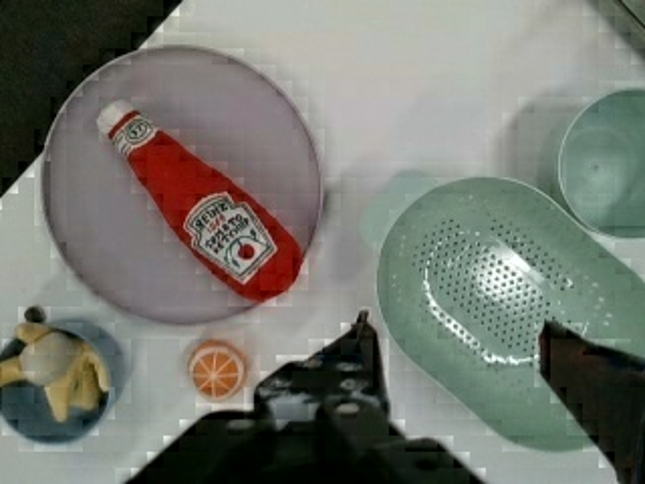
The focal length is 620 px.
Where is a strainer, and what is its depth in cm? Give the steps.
Location: (521, 303)
Opposite edges: (445, 386), (581, 229)
Size in pixels = sqrt((581 - 445)**2 + (386 - 229)**2) = 208 px
Actual size ~ 17.8 cm
Distance = focal length * actual size / size in pixels = 620 * 17.8 / 208 = 53.1 cm
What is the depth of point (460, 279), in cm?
56.6
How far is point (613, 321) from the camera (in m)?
0.535
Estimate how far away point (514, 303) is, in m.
0.566
